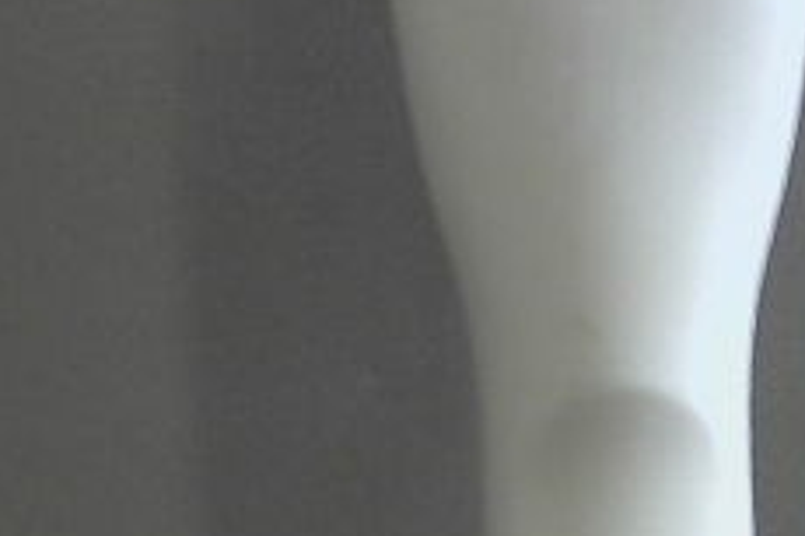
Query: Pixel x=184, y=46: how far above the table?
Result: 0.0 inches.
